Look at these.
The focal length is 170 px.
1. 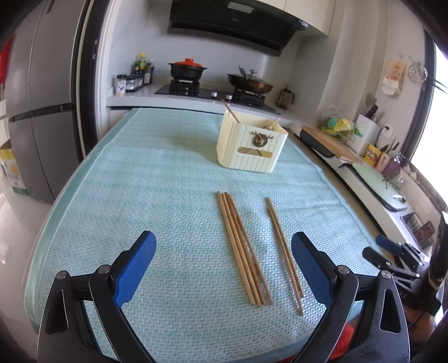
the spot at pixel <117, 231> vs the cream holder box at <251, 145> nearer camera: the spot at pixel <117, 231>
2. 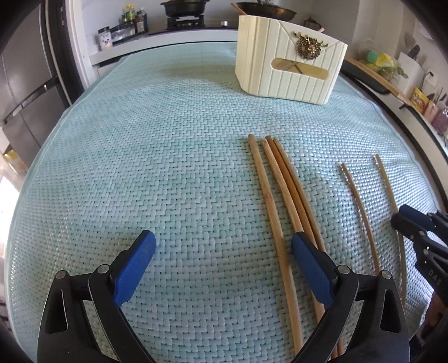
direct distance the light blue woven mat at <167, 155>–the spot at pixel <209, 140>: 1.7 in
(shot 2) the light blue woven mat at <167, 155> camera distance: 6.2 in
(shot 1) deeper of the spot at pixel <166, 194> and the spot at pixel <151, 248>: the spot at pixel <166, 194>
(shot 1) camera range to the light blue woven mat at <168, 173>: 14.9 in
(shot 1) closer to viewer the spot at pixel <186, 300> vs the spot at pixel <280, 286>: the spot at pixel <186, 300>
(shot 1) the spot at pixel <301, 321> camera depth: 6.7 in
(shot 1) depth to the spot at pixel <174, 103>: 29.1 in
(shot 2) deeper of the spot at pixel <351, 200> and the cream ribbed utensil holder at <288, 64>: the cream ribbed utensil holder at <288, 64>
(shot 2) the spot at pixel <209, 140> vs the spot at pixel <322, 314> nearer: the spot at pixel <322, 314>
